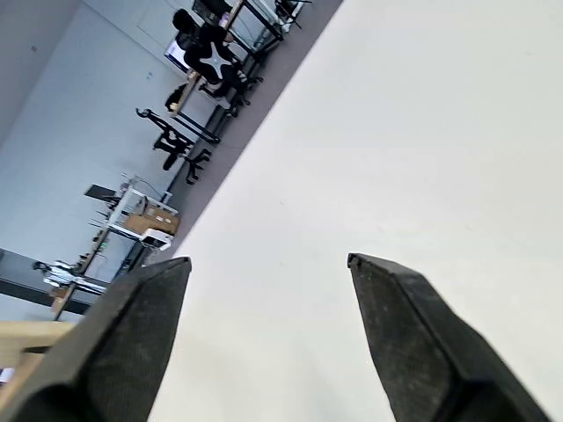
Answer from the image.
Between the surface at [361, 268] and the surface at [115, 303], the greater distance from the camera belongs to the surface at [361, 268].
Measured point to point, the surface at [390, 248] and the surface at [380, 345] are 3.8 inches apart.
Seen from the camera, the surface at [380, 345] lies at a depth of 3.0 inches.
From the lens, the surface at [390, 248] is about 6.4 inches away.
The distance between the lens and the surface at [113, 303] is 2.5 inches.
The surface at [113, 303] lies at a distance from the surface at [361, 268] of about 2.9 inches.
